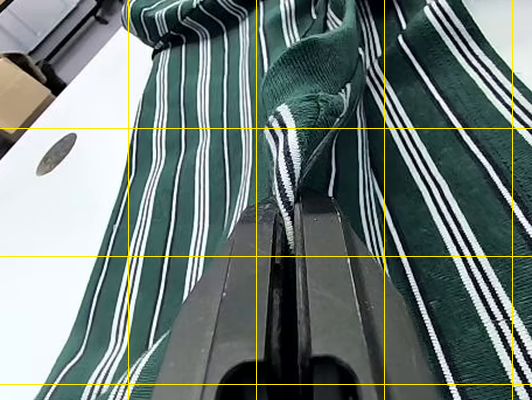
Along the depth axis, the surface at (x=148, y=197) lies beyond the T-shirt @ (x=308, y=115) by 163 mm.
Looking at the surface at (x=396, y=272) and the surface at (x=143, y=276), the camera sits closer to the surface at (x=396, y=272).
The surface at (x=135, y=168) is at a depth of 292 mm.
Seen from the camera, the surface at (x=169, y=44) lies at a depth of 366 mm.
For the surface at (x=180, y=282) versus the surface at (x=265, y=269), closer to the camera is the surface at (x=265, y=269).
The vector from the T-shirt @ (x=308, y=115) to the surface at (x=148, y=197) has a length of 191 mm.
